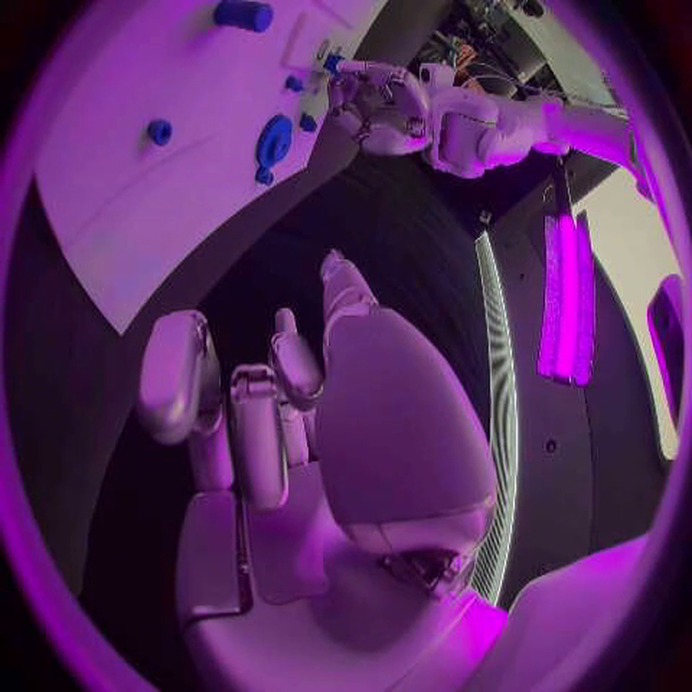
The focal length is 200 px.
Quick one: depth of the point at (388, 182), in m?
~1.430 metres
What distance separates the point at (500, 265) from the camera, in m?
~1.743 metres
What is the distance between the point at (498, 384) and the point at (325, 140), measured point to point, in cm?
~175.0 centimetres
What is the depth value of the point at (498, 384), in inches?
~50.8 inches
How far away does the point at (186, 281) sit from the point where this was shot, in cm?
~21.3 centimetres
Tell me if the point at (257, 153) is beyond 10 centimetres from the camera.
yes
